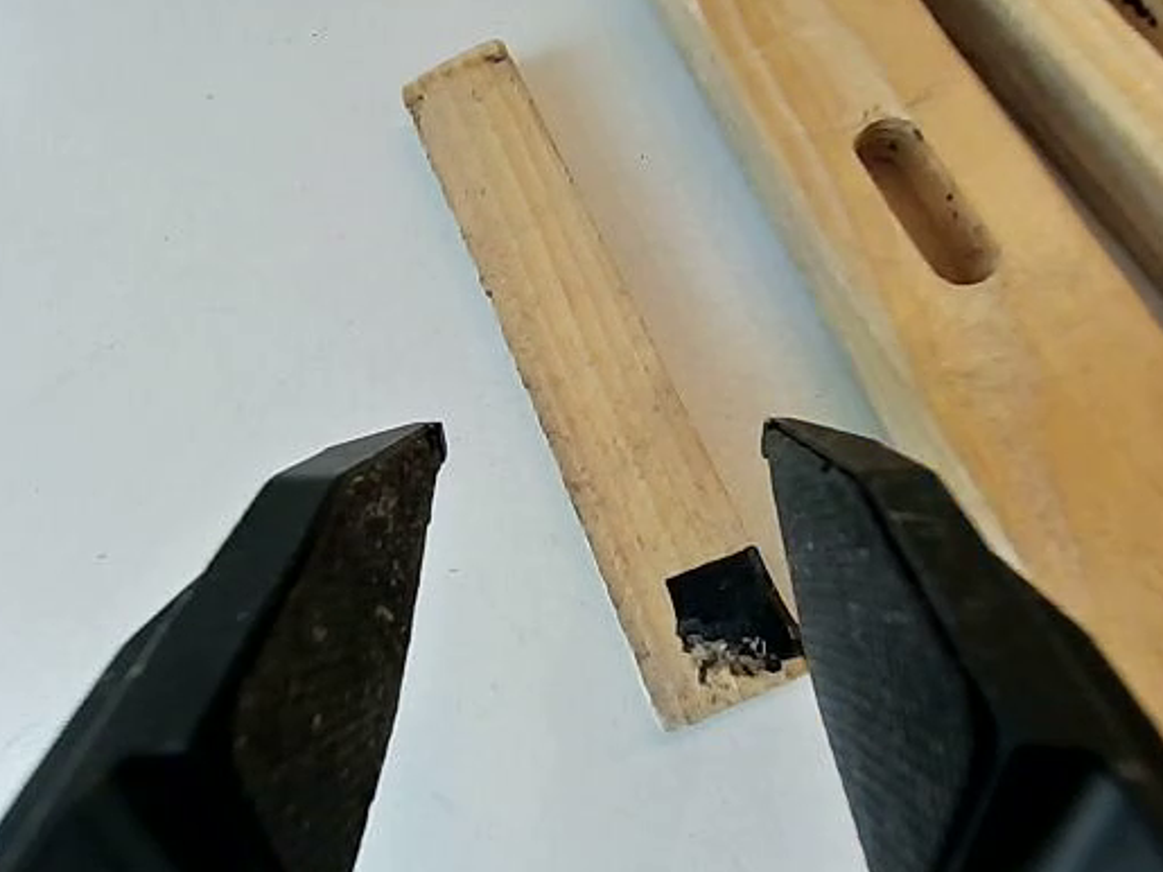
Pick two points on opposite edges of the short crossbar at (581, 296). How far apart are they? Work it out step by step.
True size ≈ 14.1 cm
Endpoints: (480, 49), (745, 697)
Size in the image = √((745 - 480)² + (697 - 49)²) = 700 px
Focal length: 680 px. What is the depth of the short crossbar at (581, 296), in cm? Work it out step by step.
Depth = focal length × true size / size in the image = 680 × 14.1 / 700 = 13.7 cm
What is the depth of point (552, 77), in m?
0.167
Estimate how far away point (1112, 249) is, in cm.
13.1
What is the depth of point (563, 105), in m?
0.164
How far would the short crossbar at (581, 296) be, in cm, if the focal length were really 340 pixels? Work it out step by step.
Depth = focal length × true size / size in the image = 340 × 14.1 / 700 = 6.8 cm
